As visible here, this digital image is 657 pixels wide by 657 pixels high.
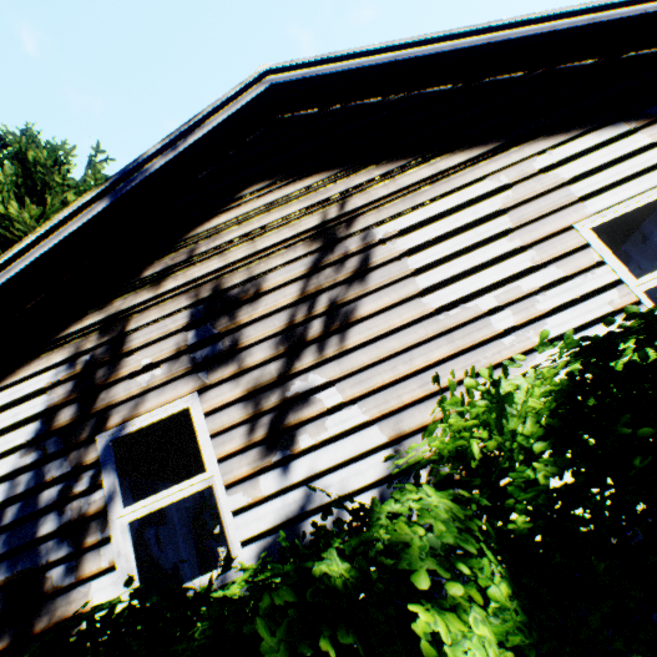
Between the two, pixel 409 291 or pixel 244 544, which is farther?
pixel 409 291

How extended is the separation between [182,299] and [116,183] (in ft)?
4.77

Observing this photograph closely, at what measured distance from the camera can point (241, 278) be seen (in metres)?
4.23

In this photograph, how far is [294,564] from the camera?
1.54 metres

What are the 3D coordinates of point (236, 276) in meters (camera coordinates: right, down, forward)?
(-1.00, -0.56, 4.26)

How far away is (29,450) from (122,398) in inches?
39.6

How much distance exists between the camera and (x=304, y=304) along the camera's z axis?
13.1 ft

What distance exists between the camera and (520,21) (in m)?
4.42

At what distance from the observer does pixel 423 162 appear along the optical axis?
15.0 ft

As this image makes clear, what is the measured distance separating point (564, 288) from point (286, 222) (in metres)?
2.85

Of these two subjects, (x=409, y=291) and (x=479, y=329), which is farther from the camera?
(x=409, y=291)

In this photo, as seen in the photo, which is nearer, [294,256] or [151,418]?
[151,418]

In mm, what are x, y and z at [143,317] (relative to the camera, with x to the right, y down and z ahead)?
(-1973, -120, 4186)

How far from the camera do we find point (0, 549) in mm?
3378

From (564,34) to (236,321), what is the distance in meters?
4.66

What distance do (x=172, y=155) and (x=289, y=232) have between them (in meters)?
1.56

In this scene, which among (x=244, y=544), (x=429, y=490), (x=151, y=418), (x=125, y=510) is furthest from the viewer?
(x=151, y=418)

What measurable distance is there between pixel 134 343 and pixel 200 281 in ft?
3.09

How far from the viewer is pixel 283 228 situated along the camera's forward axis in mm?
4433

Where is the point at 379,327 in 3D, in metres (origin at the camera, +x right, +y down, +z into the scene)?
(0.48, -0.01, 3.81)

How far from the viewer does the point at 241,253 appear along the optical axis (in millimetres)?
4367

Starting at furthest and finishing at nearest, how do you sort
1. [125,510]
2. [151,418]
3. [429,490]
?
[151,418] > [125,510] > [429,490]

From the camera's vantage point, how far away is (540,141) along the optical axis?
4.48 m
